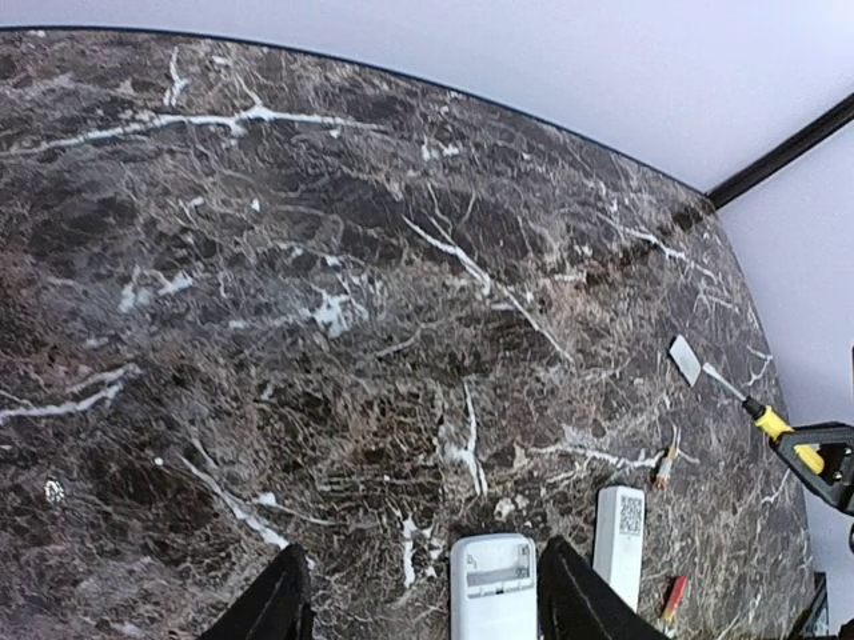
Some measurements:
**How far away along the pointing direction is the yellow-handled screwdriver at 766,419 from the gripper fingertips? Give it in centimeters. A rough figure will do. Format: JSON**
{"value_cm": 17}

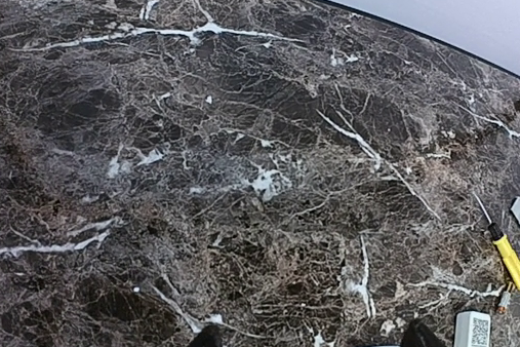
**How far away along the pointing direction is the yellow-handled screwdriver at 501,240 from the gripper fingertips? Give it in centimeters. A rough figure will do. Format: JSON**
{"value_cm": 24}

